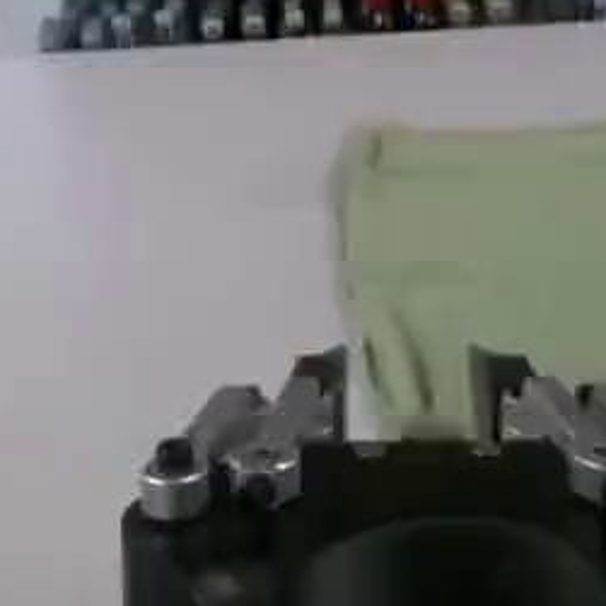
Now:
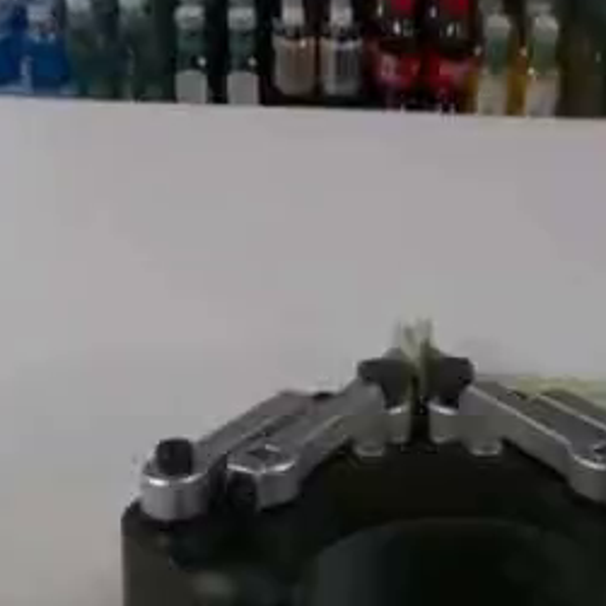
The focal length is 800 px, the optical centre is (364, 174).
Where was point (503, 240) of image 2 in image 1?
[424, 84]
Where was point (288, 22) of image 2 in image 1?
[290, 23]
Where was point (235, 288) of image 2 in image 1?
[280, 115]
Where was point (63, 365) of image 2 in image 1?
[199, 147]
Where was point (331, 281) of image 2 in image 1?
[330, 107]
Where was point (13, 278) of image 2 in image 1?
[162, 121]
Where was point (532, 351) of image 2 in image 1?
[435, 123]
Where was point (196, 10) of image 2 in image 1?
[216, 22]
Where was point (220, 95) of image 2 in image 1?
hidden
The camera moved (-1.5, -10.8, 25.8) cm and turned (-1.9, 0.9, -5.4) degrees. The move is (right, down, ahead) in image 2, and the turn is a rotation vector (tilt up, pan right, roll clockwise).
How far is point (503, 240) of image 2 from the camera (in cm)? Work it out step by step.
Match in image 1: (424, 84)
Lens distortion: small
Without the rotation = (424, 84) rotated by (1.9, -0.9, 5.4) degrees = (421, 63)
Disparity in y = 63 - 240 = -177 px
Pixels from centre = 63 - 174 = -111 px
Depth = (focal length · move down - pixels from centre · move ahead) / disparity = (800 · (-10.8) - (-111) · 25.8) / (-177) = (-8640 - (-2863.8)) / (-177) = -5776.2 / (-177) = 32.6 cm
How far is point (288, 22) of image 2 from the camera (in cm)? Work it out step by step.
Match in image 1: (290, 23)
Lens distortion: small
Without the rotation = (290, 23) rotated by (1.9, -0.9, 5.4) degrees = (293, -12)
Disparity in y = -12 - 22 = -34 px
Pixels from centre = -12 - 174 = -186 px
Depth = (focal length · move down - pixels from centre · move ahead) / disparity = (800 · (-10.8) - (-186) · 25.8) / (-34) = (-8640 - (-4798.8)) / (-34) = -3841.2 / (-34) = 113.0 cm
